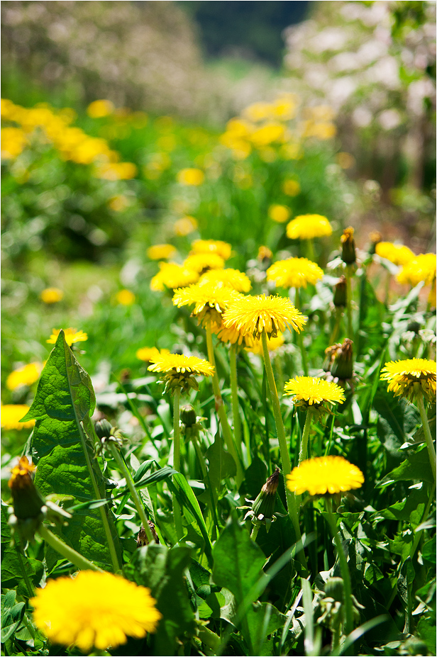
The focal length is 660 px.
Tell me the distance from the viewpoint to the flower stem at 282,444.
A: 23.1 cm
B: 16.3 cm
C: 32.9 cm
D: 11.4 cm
C
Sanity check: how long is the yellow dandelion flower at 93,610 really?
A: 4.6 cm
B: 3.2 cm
A
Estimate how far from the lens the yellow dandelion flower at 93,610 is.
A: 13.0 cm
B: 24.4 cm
B
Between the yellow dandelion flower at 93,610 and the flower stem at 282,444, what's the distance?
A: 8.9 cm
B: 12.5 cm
B
